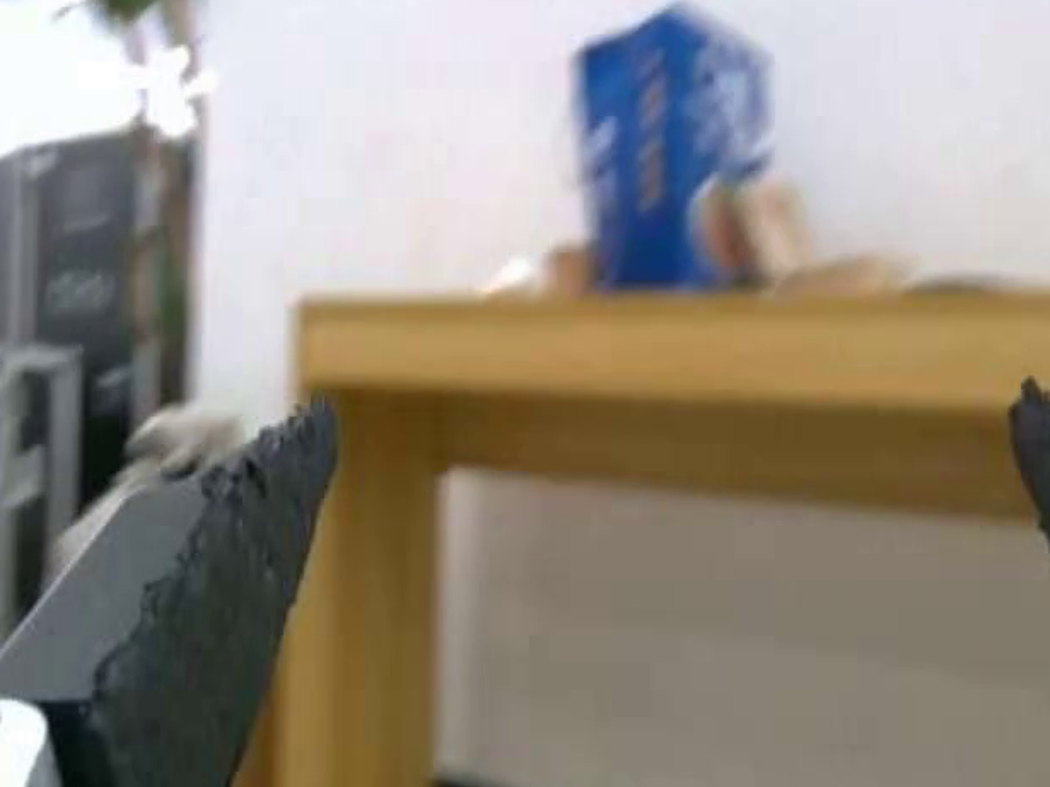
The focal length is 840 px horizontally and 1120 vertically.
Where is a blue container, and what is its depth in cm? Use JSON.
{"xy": [671, 91], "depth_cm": 116.9}
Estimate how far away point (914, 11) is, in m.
1.40
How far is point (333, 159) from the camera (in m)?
1.97
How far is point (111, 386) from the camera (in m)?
2.77
